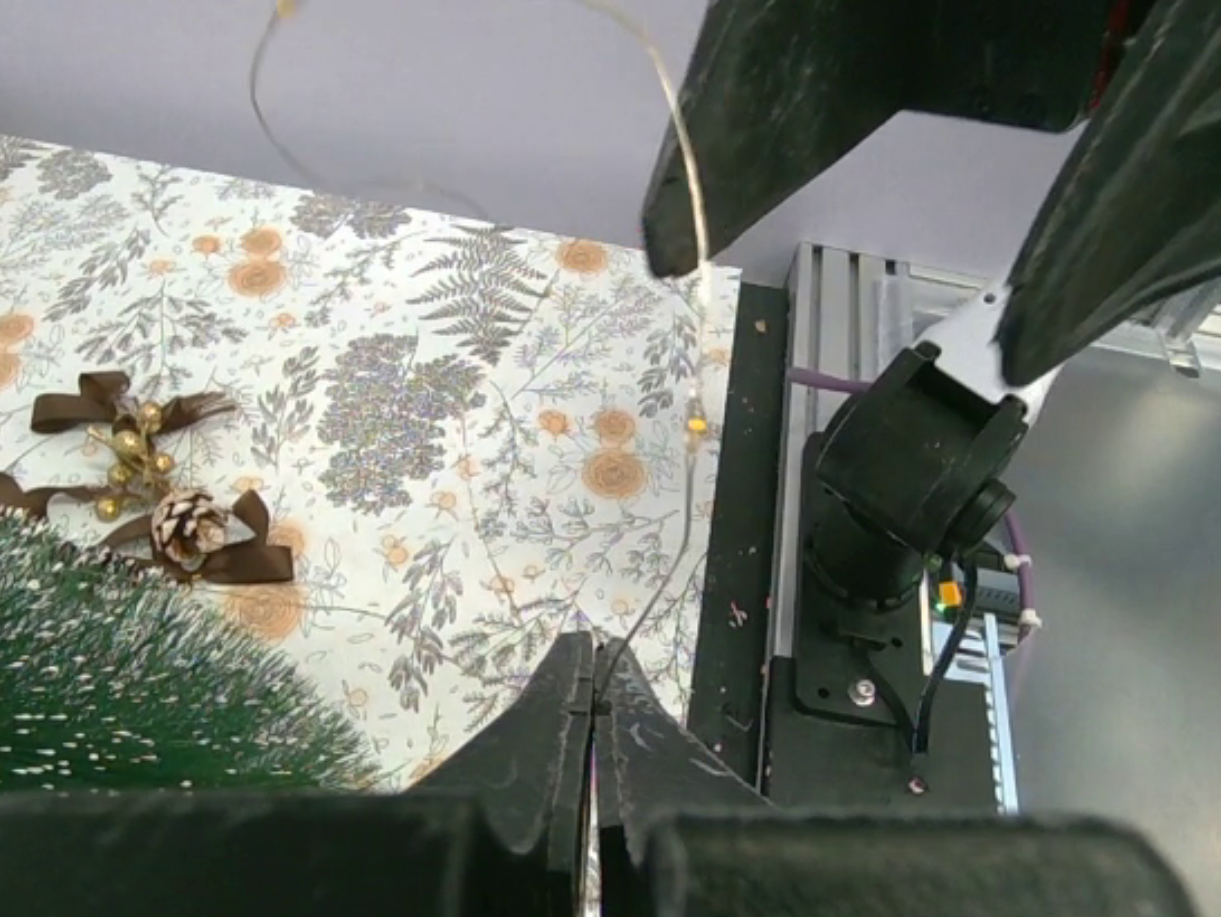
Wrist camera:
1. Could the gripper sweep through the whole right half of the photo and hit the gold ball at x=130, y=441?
no
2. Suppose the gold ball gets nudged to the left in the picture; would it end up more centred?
no
